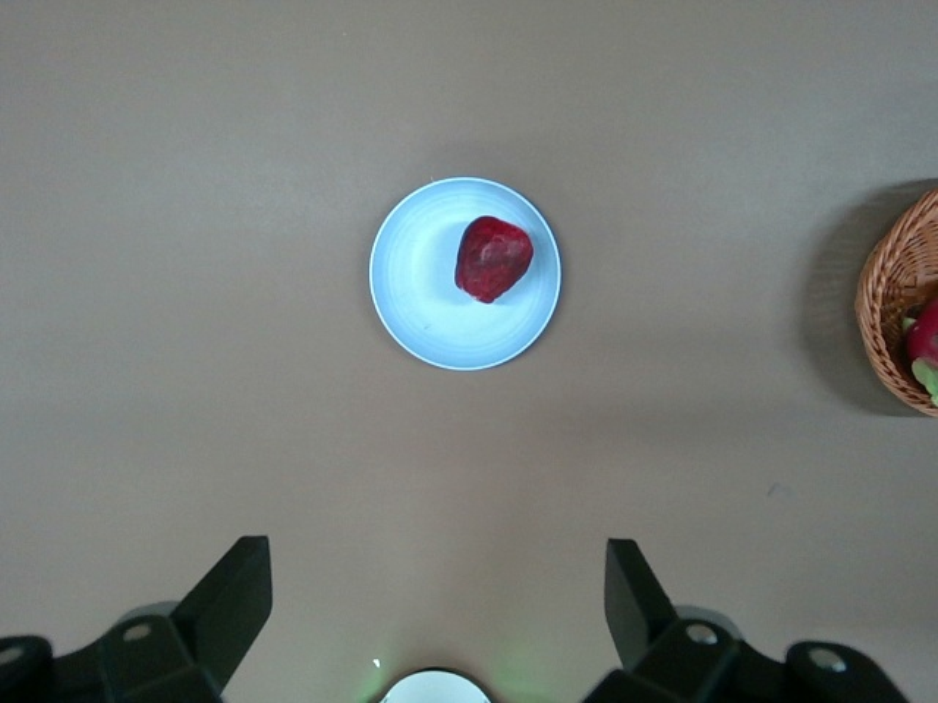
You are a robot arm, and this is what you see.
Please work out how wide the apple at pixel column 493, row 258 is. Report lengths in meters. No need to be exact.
0.07 meters.
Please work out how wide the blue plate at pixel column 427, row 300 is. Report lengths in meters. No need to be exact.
0.20 meters.
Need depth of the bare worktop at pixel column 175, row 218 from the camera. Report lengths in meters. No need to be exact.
0.61 meters.
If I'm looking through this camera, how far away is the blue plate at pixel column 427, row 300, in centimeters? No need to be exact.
62 centimeters.
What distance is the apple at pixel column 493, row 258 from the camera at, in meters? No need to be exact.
0.52 meters.
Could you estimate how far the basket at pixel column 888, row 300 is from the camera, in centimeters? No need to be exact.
57 centimeters.
